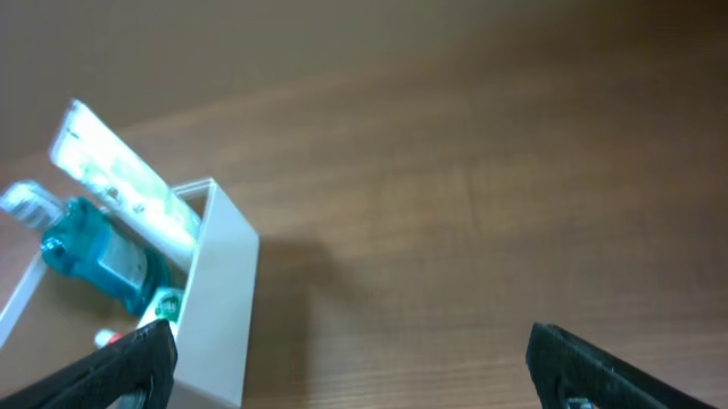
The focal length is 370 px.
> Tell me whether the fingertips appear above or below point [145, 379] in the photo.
Above.
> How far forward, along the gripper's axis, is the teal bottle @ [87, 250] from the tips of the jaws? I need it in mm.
202 millimeters.
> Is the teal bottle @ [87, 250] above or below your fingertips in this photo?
Above.
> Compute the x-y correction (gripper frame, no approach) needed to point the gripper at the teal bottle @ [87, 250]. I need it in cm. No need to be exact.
Left by 24 centimeters; down by 10 centimeters.
